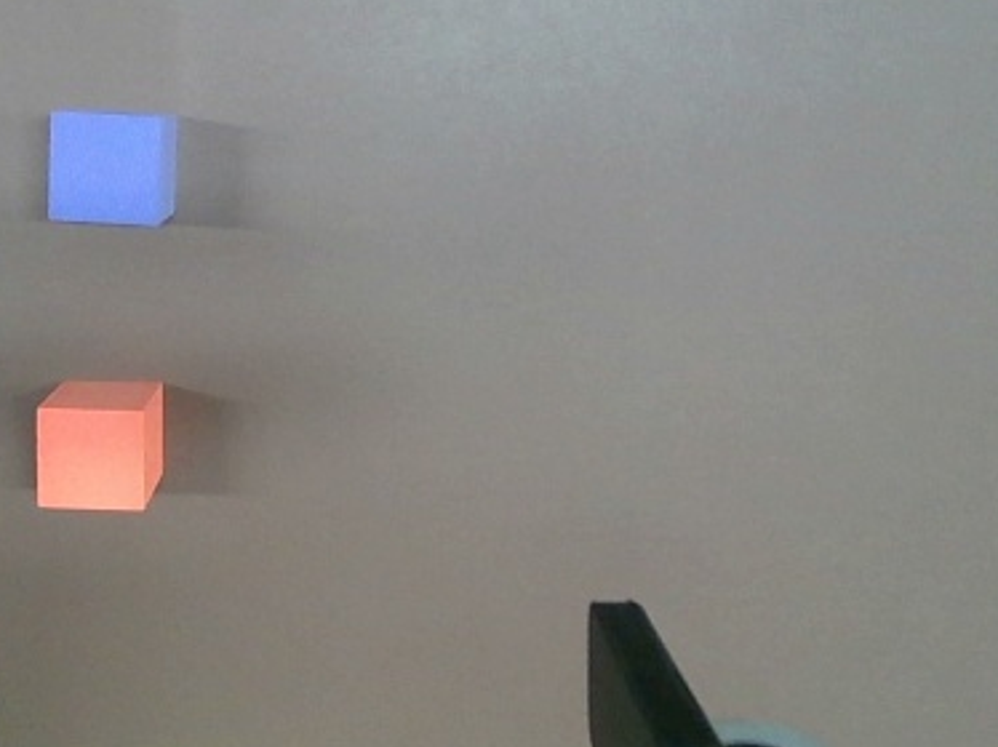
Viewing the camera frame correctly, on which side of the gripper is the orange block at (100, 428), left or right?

Left.

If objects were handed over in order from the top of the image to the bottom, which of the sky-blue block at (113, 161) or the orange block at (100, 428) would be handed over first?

The sky-blue block.

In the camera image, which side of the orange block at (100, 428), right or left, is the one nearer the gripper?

Right.

